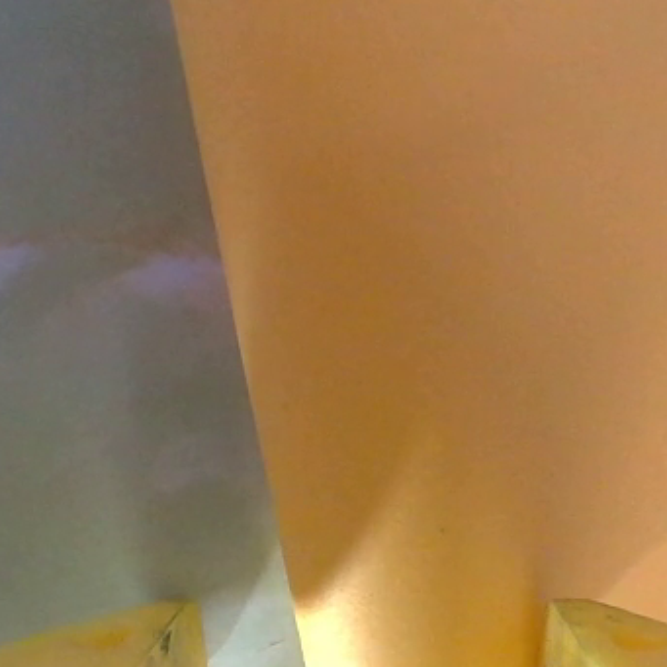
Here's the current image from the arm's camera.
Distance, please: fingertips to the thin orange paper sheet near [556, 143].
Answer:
Around 57 mm.
